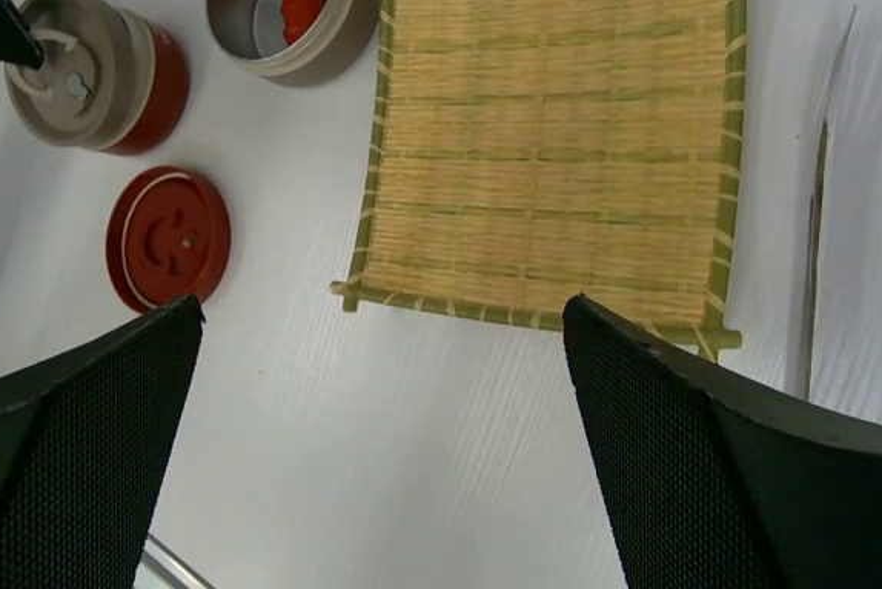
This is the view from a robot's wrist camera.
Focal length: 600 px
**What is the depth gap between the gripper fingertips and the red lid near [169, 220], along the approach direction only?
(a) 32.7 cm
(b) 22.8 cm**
b

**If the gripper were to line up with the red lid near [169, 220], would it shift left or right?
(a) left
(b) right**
a

